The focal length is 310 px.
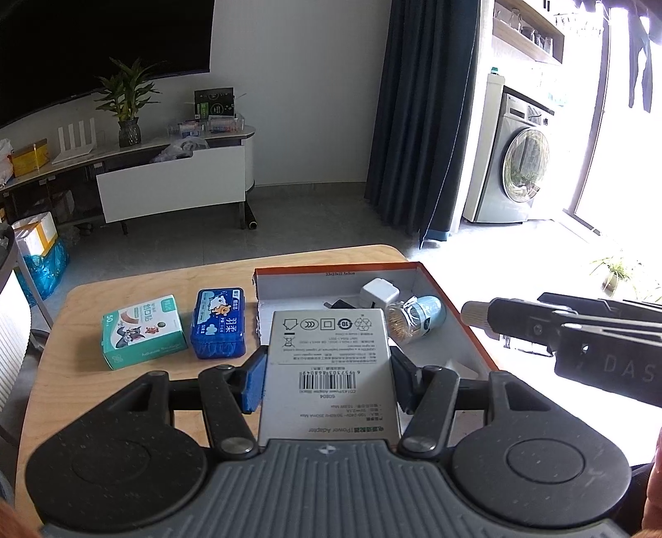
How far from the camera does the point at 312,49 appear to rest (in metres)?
1.202

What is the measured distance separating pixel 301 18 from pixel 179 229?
1.187 meters

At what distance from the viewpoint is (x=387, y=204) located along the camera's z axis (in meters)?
1.446

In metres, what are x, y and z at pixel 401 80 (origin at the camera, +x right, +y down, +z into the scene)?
(0.330, -0.940, 1.187)

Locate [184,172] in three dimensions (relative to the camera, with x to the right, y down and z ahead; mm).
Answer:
(-534, -402, 992)

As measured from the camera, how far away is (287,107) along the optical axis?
136.3 cm

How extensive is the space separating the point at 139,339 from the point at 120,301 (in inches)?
5.17

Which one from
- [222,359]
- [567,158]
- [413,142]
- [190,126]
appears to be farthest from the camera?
[567,158]

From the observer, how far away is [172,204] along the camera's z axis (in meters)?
1.051

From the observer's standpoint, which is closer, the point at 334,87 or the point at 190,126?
the point at 190,126

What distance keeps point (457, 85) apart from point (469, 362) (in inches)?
43.60

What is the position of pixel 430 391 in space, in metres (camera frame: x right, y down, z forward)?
(0.029, 0.032, 0.084)

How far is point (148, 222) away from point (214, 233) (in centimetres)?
40.5

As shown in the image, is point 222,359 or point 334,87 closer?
point 222,359

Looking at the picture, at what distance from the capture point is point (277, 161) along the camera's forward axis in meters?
1.528

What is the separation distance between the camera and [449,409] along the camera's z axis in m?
0.073

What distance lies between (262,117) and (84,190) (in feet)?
3.154

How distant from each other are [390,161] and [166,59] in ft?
3.798

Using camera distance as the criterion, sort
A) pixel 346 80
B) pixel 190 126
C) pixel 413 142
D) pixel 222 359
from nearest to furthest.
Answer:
pixel 222 359 < pixel 190 126 < pixel 413 142 < pixel 346 80

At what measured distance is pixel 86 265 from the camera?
1.018m

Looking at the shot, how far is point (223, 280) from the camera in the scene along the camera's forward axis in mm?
417

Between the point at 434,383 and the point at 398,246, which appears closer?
the point at 434,383

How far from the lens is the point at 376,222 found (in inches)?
58.94
